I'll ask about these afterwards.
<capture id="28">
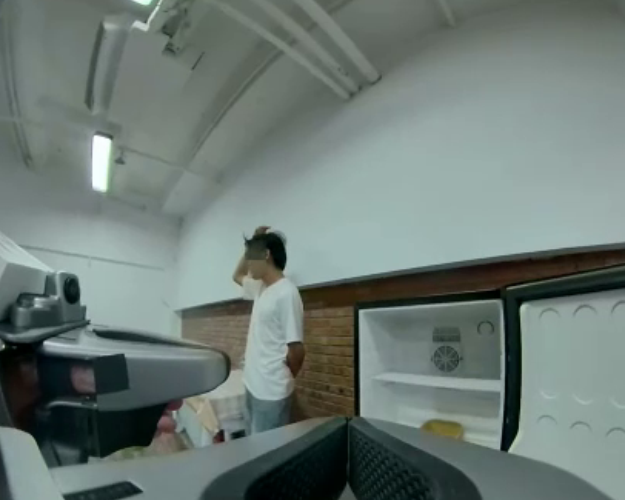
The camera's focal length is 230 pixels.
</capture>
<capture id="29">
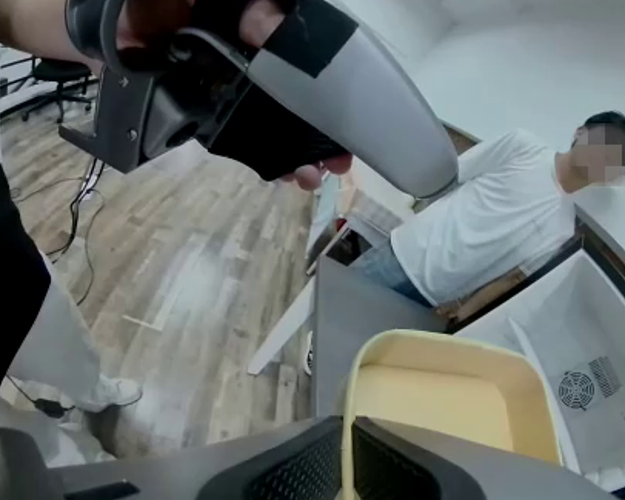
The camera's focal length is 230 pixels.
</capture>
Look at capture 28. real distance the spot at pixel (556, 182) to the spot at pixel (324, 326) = 140.8 cm
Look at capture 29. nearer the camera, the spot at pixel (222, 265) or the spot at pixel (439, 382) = the spot at pixel (439, 382)
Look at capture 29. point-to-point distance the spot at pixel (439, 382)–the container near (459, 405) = 2.5 cm
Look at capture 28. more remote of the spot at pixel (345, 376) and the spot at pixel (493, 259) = the spot at pixel (345, 376)
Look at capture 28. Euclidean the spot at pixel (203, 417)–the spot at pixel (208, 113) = 263.4 cm
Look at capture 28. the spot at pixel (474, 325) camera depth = 55.2 cm
